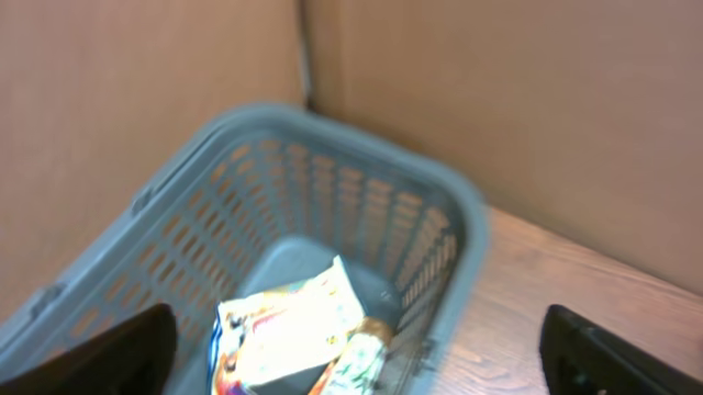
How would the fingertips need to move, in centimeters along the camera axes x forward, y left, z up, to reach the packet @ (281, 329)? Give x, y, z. (38.5, 9.5, -14.4)
